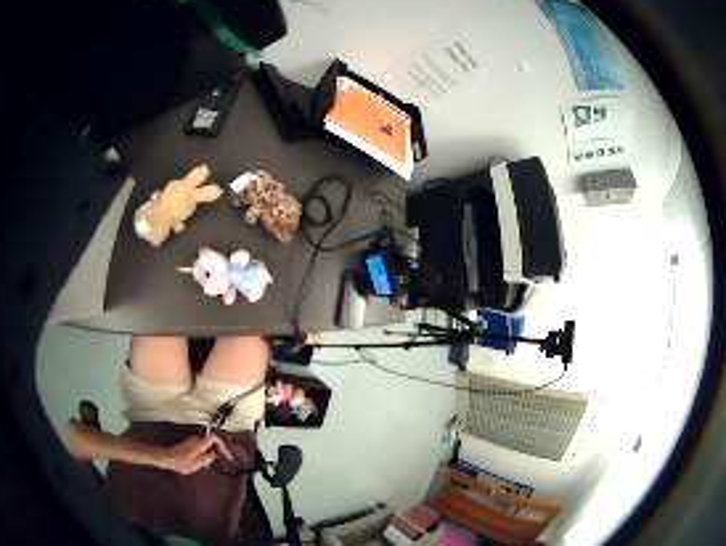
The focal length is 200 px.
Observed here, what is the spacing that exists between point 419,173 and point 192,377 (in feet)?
4.227

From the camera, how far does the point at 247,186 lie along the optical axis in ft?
0.996

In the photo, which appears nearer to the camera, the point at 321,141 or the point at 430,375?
the point at 321,141

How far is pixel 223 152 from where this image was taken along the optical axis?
0.339 metres

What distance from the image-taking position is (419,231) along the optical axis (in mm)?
920

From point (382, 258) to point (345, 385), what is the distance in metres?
1.209

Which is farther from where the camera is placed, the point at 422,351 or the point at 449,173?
the point at 422,351

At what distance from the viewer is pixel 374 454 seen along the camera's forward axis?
56.59 inches

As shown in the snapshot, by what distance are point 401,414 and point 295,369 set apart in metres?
1.200

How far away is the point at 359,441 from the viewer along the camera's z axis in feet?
4.435

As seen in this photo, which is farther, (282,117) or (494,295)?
(494,295)

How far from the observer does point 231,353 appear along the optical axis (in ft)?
1.431

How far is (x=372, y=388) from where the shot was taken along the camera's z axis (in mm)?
1457

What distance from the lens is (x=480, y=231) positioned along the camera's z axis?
0.854 m

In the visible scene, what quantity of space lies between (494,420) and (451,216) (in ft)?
8.862

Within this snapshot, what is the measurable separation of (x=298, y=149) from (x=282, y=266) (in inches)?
12.09

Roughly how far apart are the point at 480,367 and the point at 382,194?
235.3 centimetres

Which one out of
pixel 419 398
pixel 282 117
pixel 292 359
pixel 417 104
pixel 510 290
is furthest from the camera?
pixel 419 398

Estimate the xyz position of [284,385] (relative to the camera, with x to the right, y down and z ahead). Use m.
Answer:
(-0.422, 0.623, 0.959)

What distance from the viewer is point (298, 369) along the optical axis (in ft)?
3.705

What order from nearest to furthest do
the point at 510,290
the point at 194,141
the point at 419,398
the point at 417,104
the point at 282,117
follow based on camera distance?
the point at 194,141, the point at 282,117, the point at 417,104, the point at 510,290, the point at 419,398

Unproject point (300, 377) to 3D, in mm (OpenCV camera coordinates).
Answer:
(-363, 625, 1070)

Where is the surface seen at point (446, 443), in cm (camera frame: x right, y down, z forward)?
(119.2, 236.0, 209.1)
